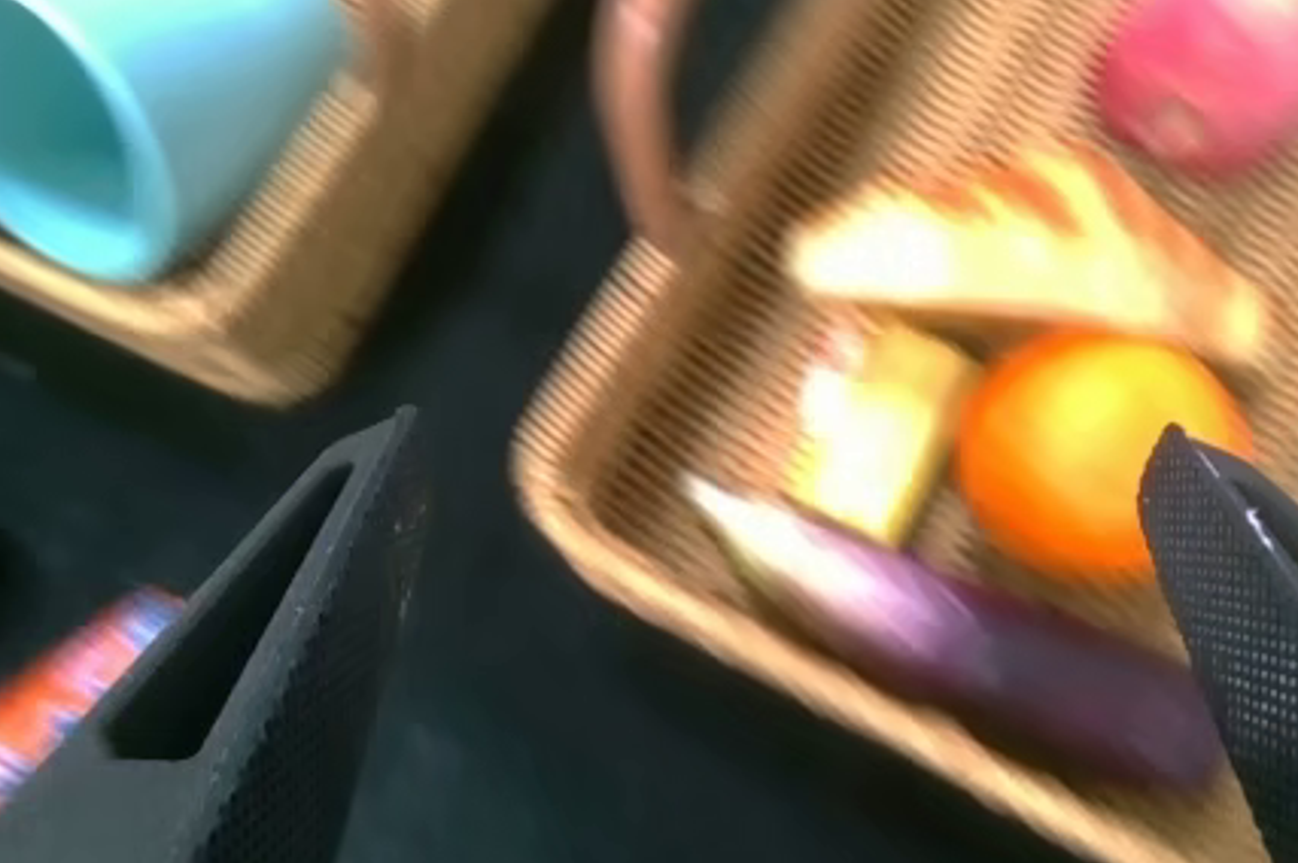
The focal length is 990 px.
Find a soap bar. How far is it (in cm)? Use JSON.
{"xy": [889, 381], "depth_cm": 29.6}
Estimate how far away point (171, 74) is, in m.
0.253
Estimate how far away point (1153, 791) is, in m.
0.271
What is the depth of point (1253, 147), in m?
0.302
